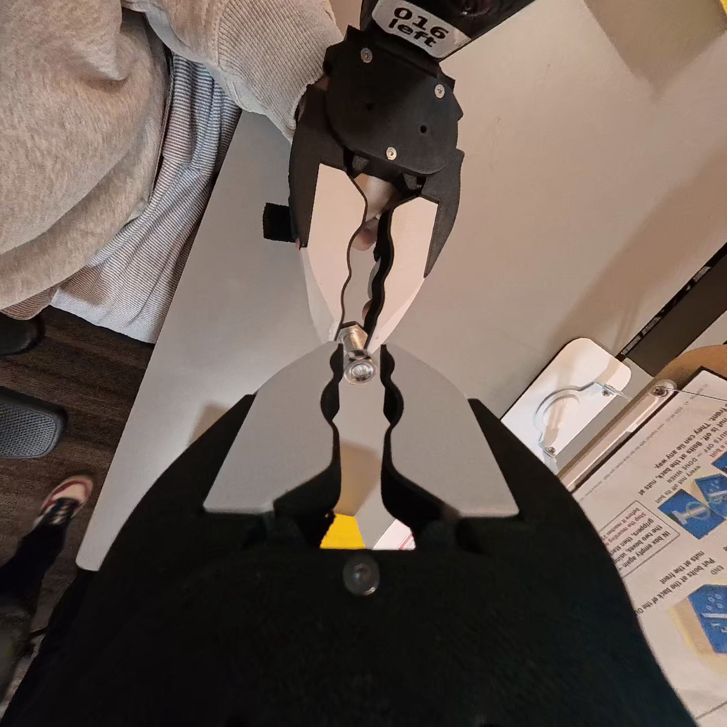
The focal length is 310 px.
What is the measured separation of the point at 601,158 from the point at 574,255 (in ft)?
0.329

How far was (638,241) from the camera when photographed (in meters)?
0.389

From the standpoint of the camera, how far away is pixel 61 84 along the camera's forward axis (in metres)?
0.195

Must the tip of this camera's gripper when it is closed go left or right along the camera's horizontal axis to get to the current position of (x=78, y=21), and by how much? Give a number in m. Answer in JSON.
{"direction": "left", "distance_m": 0.169}

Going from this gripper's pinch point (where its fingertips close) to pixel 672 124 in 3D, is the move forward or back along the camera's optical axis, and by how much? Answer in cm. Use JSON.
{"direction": "forward", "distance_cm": 18.4}

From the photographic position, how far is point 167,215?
34.0 cm

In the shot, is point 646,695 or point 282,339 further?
point 282,339

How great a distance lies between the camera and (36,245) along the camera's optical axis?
23.6 centimetres

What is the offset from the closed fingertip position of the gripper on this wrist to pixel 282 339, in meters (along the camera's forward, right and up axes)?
(0.214, -0.095, 0.021)

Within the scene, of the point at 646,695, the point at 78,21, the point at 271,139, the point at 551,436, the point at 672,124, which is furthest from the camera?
the point at 551,436

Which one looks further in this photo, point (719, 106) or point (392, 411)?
point (719, 106)

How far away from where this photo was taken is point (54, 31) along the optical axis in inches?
7.02

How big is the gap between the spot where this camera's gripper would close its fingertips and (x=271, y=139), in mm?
242

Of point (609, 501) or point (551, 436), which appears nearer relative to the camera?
point (609, 501)

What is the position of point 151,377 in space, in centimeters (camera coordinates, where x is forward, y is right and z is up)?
(34.9, -24.3, -1.6)

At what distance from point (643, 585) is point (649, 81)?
0.512 meters

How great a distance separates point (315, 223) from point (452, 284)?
254 millimetres

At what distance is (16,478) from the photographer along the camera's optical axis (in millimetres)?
1179

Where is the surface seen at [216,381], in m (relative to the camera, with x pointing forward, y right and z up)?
(0.367, -0.178, -0.021)

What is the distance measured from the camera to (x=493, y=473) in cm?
7.3

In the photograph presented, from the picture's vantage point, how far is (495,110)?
11.55 inches

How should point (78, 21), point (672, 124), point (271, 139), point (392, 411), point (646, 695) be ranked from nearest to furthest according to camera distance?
point (646, 695) < point (392, 411) < point (78, 21) < point (271, 139) < point (672, 124)

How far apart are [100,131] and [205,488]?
29.4 cm

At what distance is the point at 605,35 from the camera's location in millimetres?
282

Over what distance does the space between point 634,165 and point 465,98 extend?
0.219m

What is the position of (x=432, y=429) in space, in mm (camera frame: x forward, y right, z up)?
(85, 19, -18)

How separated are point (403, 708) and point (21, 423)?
444mm
